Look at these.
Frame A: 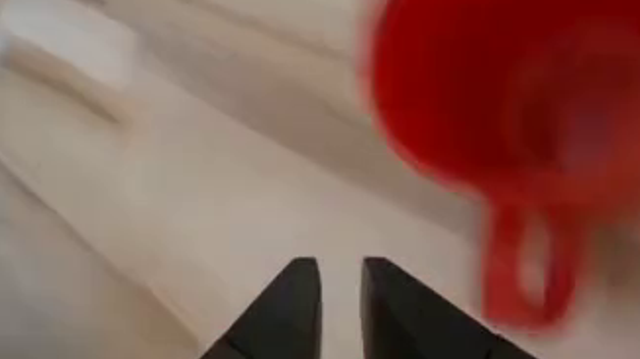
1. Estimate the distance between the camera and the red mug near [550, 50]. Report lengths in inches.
9.4 inches.
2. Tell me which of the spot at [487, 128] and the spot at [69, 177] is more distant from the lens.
The spot at [69, 177].
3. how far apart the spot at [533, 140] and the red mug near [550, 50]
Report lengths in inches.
1.3 inches.
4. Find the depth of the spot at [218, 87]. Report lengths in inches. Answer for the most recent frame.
13.6 inches.
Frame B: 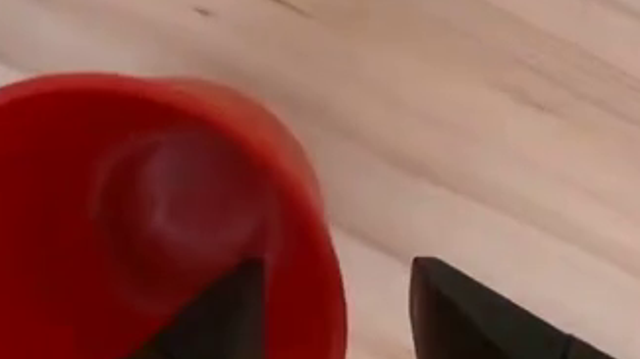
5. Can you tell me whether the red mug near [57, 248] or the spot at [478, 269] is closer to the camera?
The red mug near [57, 248].
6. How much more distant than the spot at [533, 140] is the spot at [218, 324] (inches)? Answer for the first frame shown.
3.0 inches.
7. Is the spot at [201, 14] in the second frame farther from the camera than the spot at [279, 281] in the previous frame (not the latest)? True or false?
True.
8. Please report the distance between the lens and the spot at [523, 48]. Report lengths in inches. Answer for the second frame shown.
7.6 inches.
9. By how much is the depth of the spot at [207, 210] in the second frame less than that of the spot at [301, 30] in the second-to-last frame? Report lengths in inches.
4.9 inches.
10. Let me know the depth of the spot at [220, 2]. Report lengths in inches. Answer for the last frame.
7.4 inches.
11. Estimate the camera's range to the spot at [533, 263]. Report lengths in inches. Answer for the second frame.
8.0 inches.
